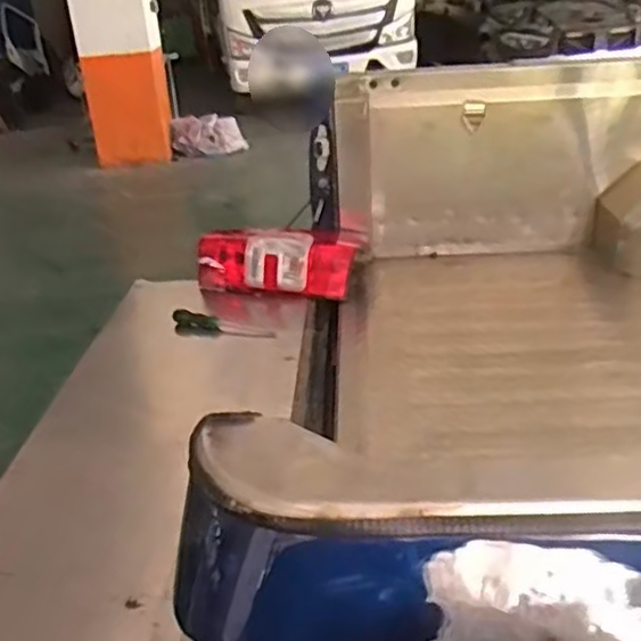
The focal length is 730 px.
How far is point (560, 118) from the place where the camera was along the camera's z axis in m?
1.755

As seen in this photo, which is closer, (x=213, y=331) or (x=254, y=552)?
(x=254, y=552)

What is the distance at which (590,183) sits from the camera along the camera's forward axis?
5.978 feet

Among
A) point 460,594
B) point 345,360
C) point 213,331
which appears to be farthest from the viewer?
point 213,331

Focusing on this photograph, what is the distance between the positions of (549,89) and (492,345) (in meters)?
0.660

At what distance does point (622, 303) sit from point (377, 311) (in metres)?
0.547

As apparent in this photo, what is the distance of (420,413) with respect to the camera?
1250 mm

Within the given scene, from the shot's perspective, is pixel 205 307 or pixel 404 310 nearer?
pixel 404 310

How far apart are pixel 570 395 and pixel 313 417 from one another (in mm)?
471

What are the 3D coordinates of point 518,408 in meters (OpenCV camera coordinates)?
(0.334, 0.148, 1.243)

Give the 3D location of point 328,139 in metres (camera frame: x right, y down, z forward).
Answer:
(0.019, -0.433, 1.761)

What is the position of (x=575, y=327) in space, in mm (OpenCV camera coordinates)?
(549, 15, 1588)

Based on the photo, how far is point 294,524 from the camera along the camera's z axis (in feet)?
1.230

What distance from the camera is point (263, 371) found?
5.032 feet

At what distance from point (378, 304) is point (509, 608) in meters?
1.342

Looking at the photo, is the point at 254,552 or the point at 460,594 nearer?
the point at 460,594

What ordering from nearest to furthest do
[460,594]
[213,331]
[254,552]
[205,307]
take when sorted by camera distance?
[460,594], [254,552], [213,331], [205,307]

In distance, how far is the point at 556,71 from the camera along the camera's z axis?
174.5cm

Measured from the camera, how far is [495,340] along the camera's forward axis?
1.558m

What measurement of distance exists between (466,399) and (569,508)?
0.996 m

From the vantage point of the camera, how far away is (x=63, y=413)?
1.340 meters

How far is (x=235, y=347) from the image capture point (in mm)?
1620

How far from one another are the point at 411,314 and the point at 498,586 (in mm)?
1291
